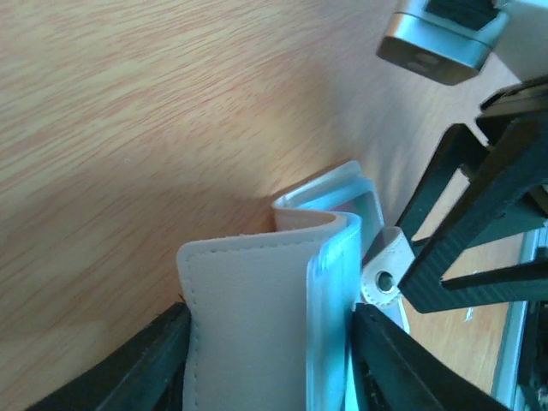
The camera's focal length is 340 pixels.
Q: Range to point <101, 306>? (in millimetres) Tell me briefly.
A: In camera coordinates, point <101, 306> has a depth of 90 millimetres.
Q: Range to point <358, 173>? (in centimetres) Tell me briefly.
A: Along the camera's viewing axis, point <358, 173> is 17.3 centimetres out.
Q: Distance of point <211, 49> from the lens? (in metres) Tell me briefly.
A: In this image, the depth of point <211, 49> is roughly 0.124 metres.
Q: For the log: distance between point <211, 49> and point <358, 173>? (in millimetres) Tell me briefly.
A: Taking depth into account, point <211, 49> and point <358, 173> are 93 millimetres apart.
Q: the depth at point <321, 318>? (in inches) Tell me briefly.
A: The estimated depth of point <321, 318> from the camera is 3.1 inches.
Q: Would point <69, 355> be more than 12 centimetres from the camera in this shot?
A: nope
